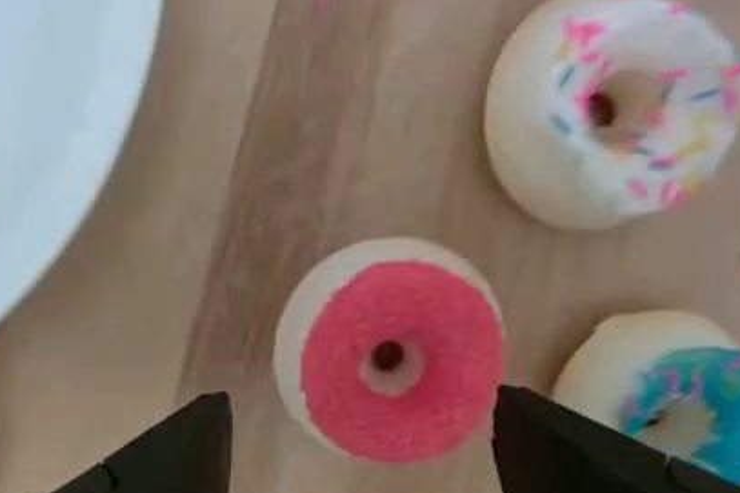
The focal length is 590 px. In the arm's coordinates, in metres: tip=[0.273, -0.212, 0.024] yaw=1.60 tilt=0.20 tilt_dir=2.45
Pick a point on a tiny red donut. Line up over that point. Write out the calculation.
Tiny red donut: at (390, 348)
Going straight down, the gripper lands at: (347, 387)
Offset right in the picture ≈ 0.010 m
Offset up in the picture ≈ 0.006 m
Picture right, in the arm's axes = (cos(yaw), sin(yaw)) = (cos(1.60), sin(1.60)) = (-0.029, 1.000)
Picture up, in the arm's axes = (-sin(yaw), cos(yaw)) = (-1.000, -0.029)
Move = offset right * picture right + offset up * picture up = 0.010 * (-0.029, 1.000) + 0.006 * (-1.000, -0.029) = (-0.006, 0.010) m
Target = tip + move = (0.273, -0.212) + (-0.006, 0.010) = (0.267, -0.202) m
Distance to move = sqrt((-0.006)^2 + 0.010^2) = 0.012 m
Lined up to begin with (within 0.02 m)? 0.012 < 0.02, so yes
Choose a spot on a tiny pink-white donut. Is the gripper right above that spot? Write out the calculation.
Tiny pink-white donut: at (620, 102)
Going straight down, the gripper lands at: (347, 387)
Offset right in the picture ≈ 0.062 m
Offset up in the picture ≈ 0.057 m
Picture right, in the arm's axes = (cos(yaw), sin(yaw)) = (cos(1.60), sin(1.60)) = (-0.029, 1.000)
Picture up, in the arm's axes = (-sin(yaw), cos(yaw)) = (-1.000, -0.029)
Move = offset right * picture right + offset up * picture up = 0.062 * (-0.029, 1.000) + 0.057 * (-1.000, -0.029) = (-0.059, 0.060) m
Target = tip + move = (0.273, -0.212) + (-0.059, 0.060) = (0.214, -0.152) m
Distance to move = sqrt((-0.059)^2 + 0.060^2) = 0.084 m
Lined up (within 0.02 m)? 0.084 >= 0.02, so no
